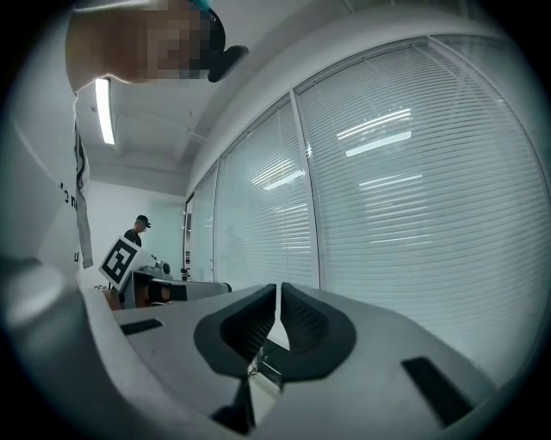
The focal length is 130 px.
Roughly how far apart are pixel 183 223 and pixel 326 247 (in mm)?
2937

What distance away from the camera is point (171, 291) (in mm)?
115

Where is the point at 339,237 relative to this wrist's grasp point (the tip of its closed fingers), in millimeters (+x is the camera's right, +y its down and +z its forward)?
(243, 16, 353)

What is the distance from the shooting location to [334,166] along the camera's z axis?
19.56 inches

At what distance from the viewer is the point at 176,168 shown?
8.299ft

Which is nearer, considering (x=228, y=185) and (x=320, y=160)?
(x=320, y=160)

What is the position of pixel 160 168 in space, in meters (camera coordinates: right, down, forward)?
(-2.704, -1.195, 2.295)

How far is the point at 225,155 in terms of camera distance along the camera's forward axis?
1.31m

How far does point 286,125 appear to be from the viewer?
71.6 centimetres

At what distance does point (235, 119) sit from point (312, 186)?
1.36 meters

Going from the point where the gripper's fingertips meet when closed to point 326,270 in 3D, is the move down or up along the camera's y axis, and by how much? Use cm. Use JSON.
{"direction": "down", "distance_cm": 14.9}

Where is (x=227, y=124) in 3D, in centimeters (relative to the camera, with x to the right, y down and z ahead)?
(-63.4, -122.7, 139.0)

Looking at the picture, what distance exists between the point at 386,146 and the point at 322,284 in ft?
1.93

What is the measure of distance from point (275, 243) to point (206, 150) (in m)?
2.10

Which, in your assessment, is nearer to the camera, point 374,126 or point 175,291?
point 175,291

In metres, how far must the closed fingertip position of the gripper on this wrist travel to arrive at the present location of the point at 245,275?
0.81

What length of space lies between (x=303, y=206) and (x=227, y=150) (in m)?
1.14

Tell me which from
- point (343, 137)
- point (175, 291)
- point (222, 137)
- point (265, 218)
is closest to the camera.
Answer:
point (175, 291)

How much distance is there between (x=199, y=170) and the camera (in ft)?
6.32

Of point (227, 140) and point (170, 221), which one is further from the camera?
point (170, 221)

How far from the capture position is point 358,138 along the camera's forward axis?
0.43 meters

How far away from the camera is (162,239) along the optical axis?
215.5 centimetres

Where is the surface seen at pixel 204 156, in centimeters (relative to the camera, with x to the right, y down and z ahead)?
(-119.1, -102.9, 184.9)

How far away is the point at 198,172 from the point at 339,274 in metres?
2.39

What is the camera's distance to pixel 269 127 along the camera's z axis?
827 millimetres

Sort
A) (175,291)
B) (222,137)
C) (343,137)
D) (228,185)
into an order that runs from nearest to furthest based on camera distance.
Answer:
(175,291) → (343,137) → (228,185) → (222,137)

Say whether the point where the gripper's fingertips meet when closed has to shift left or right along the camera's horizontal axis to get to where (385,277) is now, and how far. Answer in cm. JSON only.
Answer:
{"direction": "right", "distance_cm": 36.1}
